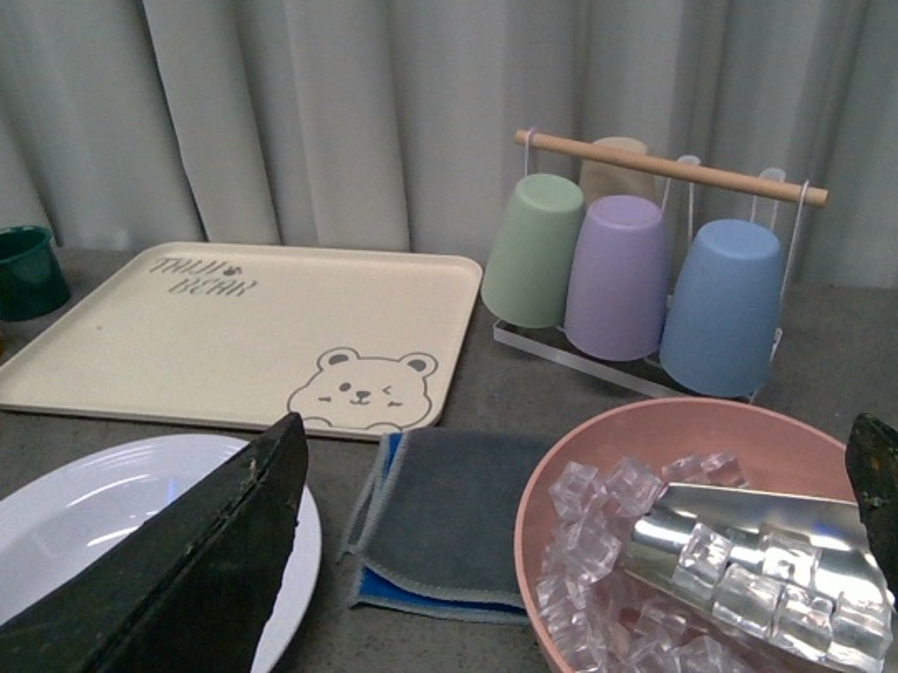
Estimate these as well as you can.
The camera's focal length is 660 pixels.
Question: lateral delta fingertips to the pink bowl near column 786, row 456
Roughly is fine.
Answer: Right 6 inches.

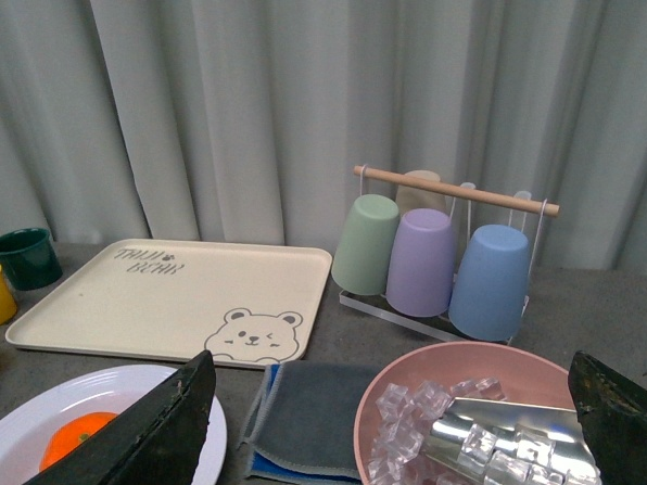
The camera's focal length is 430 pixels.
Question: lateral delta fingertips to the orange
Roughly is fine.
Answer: Left 9 inches.

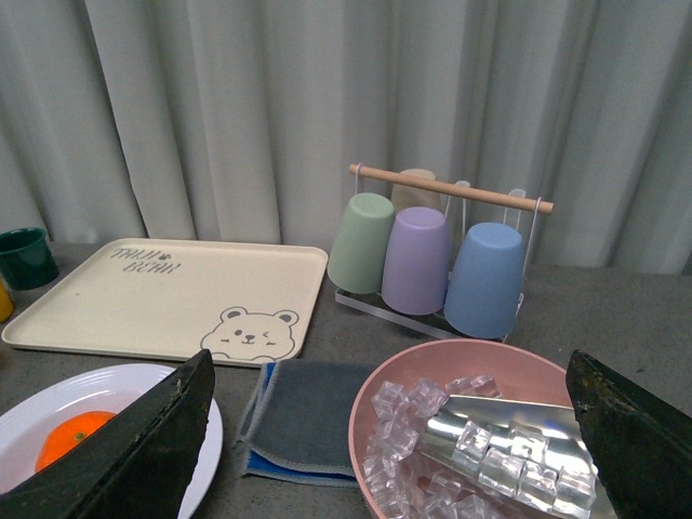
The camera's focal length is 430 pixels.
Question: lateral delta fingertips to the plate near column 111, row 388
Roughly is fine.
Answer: Left 10 inches.

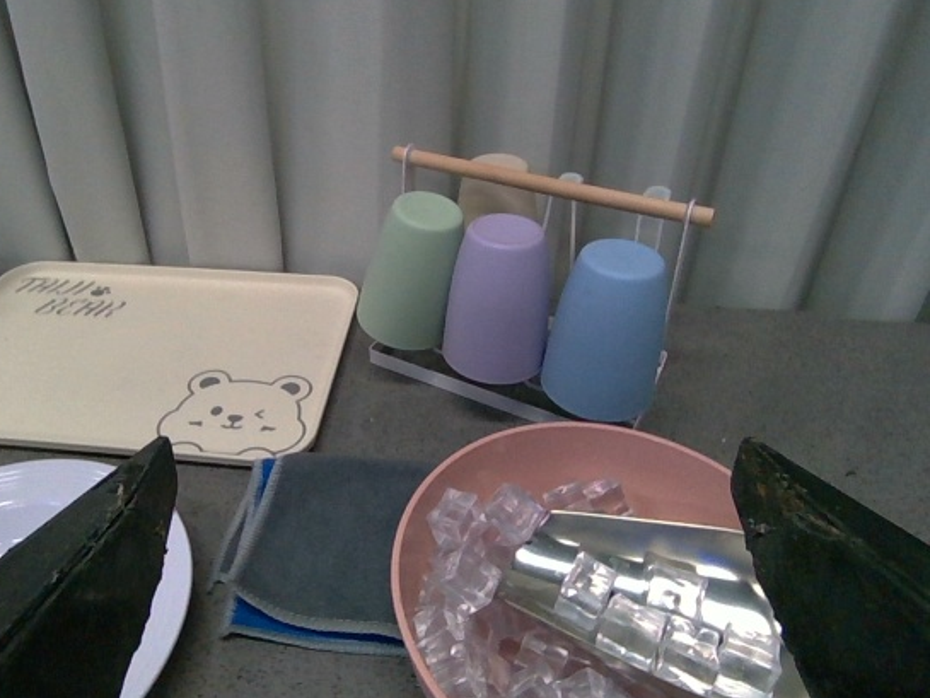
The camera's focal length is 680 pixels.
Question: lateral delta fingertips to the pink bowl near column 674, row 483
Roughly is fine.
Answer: Right 6 inches.

